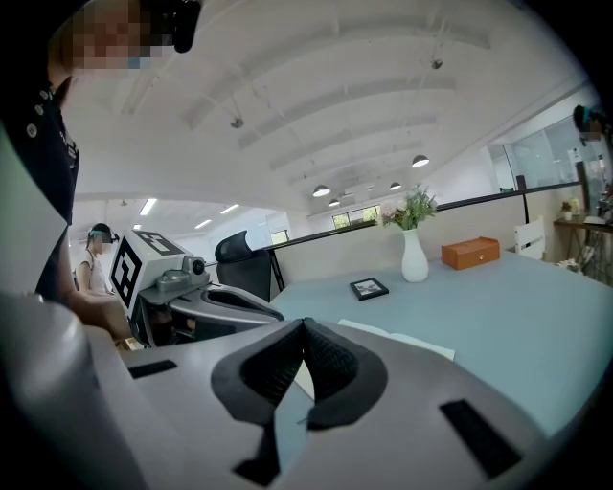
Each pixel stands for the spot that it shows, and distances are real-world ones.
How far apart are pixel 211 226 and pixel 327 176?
16.785 ft

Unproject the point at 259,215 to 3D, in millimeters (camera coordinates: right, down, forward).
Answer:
(-1776, -1219, 5251)

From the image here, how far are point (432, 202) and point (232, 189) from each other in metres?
3.581

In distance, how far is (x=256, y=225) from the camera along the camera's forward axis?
17.879ft

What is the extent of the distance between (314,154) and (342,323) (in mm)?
4471

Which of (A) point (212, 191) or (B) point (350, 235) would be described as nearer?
(B) point (350, 235)

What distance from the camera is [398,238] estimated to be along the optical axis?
0.669 m

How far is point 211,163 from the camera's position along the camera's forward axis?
2.417 meters

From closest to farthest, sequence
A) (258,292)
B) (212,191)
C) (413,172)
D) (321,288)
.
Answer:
1. (321,288)
2. (258,292)
3. (212,191)
4. (413,172)

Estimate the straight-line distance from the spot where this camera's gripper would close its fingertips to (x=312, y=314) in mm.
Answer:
407

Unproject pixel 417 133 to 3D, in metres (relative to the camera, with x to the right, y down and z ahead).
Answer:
(3.275, -3.385, 2.958)

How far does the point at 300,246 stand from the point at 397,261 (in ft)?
1.794

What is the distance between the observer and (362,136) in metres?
3.232

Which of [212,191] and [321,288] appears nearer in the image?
[321,288]

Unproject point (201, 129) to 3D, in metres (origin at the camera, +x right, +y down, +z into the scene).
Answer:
(-1.981, -2.250, 1.919)

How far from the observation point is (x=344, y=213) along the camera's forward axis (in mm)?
5934

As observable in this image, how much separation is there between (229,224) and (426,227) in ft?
20.452

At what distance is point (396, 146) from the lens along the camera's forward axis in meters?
3.595

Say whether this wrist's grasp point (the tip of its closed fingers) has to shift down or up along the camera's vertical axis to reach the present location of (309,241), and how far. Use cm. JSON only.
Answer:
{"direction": "up", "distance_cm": 8.9}

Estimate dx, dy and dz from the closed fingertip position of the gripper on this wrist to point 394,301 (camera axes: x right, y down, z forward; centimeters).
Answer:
(28.6, 11.8, 29.6)

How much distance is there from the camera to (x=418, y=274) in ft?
1.479

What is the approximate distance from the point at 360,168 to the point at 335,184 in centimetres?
110.5

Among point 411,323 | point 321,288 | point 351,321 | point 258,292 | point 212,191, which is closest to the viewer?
point 411,323

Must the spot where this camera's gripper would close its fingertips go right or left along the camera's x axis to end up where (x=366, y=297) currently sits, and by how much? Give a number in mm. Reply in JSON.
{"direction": "right", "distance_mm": 219}

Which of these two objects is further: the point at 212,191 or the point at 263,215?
the point at 263,215

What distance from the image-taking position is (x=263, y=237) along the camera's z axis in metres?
5.551

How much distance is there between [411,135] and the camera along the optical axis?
3060 mm
